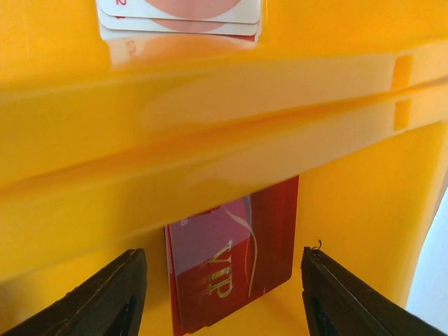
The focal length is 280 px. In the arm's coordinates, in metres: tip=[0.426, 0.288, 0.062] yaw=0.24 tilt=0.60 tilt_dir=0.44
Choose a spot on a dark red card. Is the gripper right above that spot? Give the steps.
Dark red card: at (231, 250)
Going straight down, the gripper lands at: (206, 246)
Gap right in the image ≈ 0.012 m
Gap up in the image ≈ -0.006 m
Image right, in the arm's axes = (cos(yaw), sin(yaw)) = (cos(0.24), sin(0.24)) = (0.971, 0.238)
Image up, in the arm's axes = (-sin(yaw), cos(yaw)) = (-0.238, 0.971)
Move = gap right × image right + gap up × image up = 0.012 × (0.971, 0.238) + (-0.006) × (-0.238, 0.971) = (0.013, -0.003) m
Goal = tip + move = (0.426, 0.288) + (0.013, -0.003) = (0.439, 0.285) m
Length of the move = √(0.013² + (-0.003)²) = 0.013 m
Lined up (within 0.02 m)? 0.013 < 0.02, so yes
